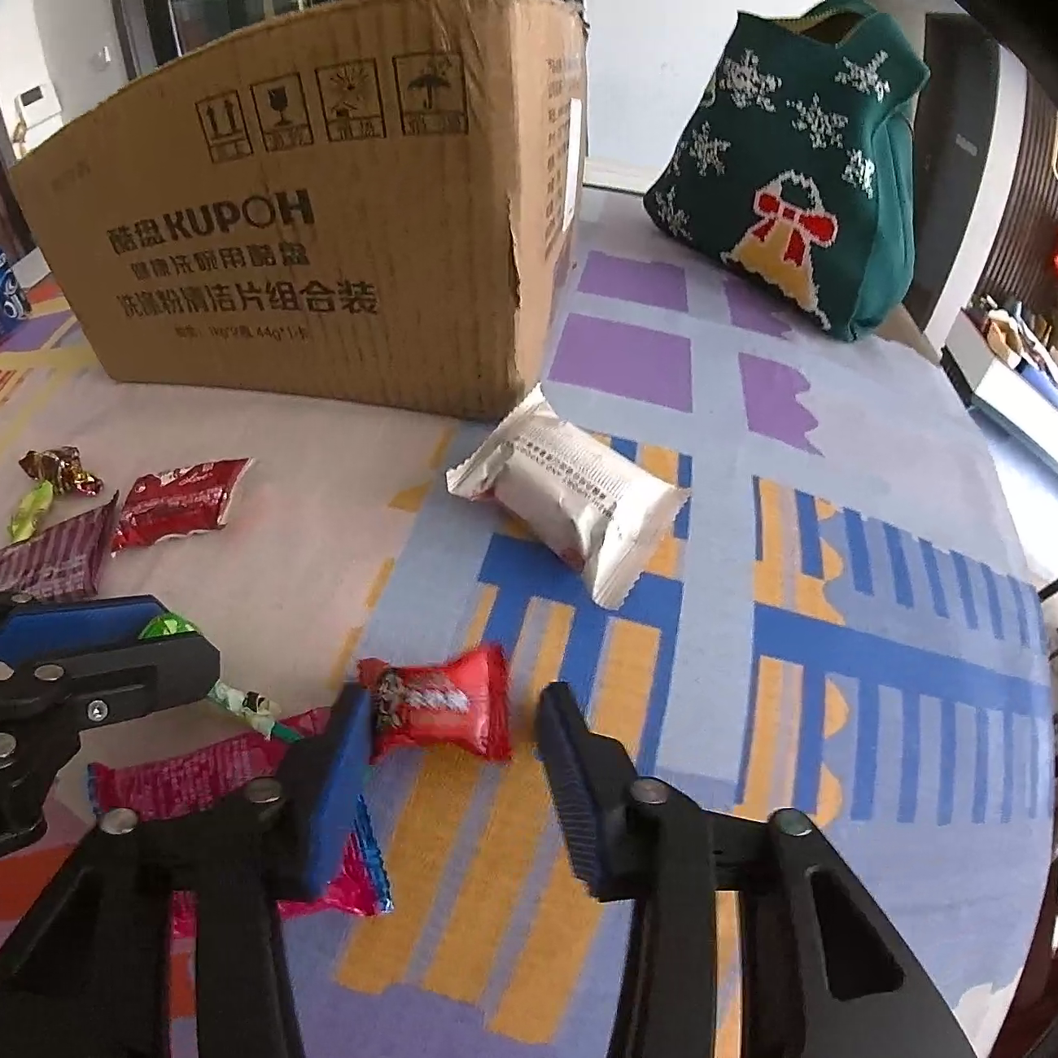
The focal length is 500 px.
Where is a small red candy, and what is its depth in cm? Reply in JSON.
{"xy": [440, 713], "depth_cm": 11.3}
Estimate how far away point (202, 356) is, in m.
0.190
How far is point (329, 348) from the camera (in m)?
0.168
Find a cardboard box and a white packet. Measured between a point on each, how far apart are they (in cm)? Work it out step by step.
Cardboard box: at (318, 229), depth ≈ 12.3 cm
White packet: at (570, 501), depth ≈ 13.3 cm
Gap across the image ≈ 11.1 cm
Depth gap = 13.3 - 12.3 = 1.0 cm
Straight-line distance = sqrt(gap across the image^2 + depth gap^2) = sqrt(11.1^2 + 1.0^2) = 11.1 cm
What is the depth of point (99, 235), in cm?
13.3
